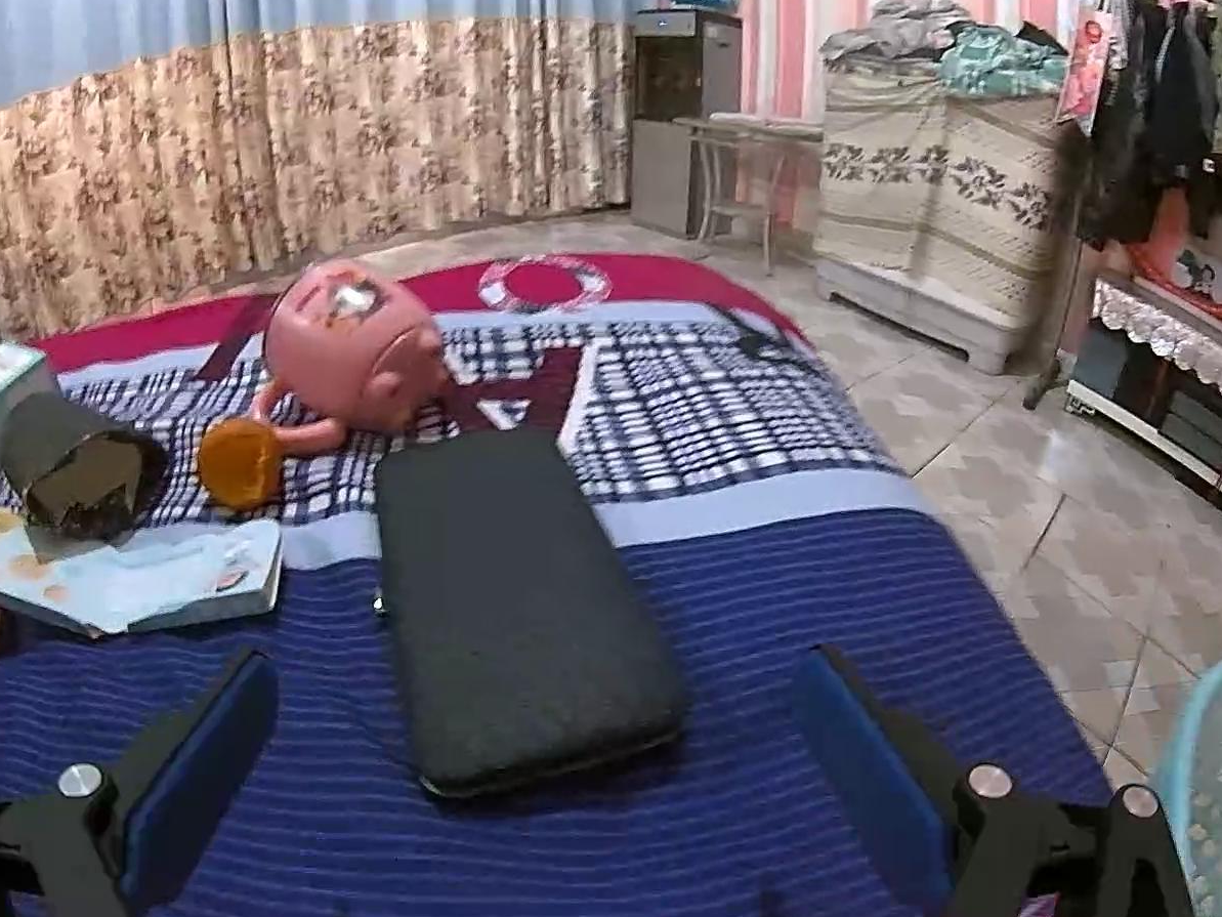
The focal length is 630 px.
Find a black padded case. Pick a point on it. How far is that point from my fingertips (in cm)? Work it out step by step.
Where the fingertips would meet: at (537, 637), depth: about 12.9 cm
Black padded case: at (532, 658), depth: about 17.8 cm
Forward = object depth - fingertip depth = 17.8 - 12.9 = 4.9 cm
Right of the fingertips: about -0.1 cm
Down from the fingertips: about 2.0 cm
Distance = sqrt(forward^2 + right^2 + down^2) = sqrt(4.9^2 + (-0.1)^2 + 2.0^2) = 5.3 cm
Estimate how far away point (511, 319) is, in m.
0.370
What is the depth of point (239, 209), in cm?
199.7
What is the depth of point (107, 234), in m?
1.748
